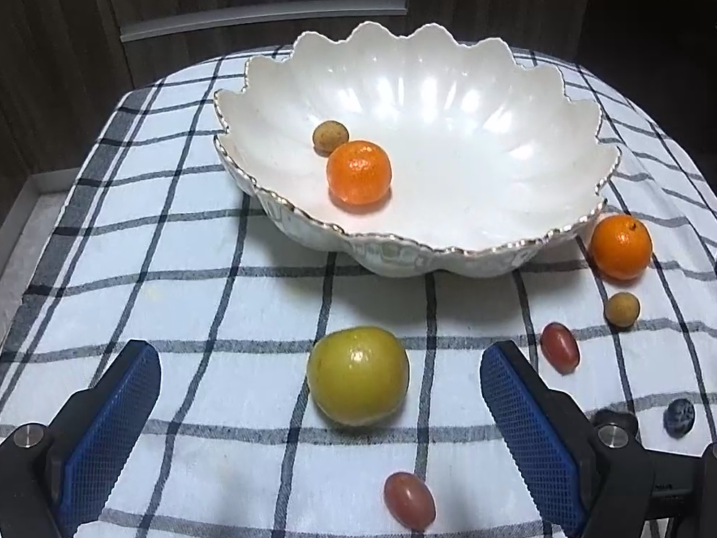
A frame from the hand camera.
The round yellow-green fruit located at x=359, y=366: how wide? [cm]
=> 4.5 cm.
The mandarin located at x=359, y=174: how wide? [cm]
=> 4.3 cm.
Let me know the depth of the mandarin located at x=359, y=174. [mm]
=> 283 mm.
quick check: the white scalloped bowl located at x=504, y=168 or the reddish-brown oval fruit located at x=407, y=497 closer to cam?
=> The reddish-brown oval fruit.
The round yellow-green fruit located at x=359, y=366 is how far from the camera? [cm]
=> 18.0 cm.
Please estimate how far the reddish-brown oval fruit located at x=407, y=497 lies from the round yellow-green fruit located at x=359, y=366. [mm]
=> 63 mm.
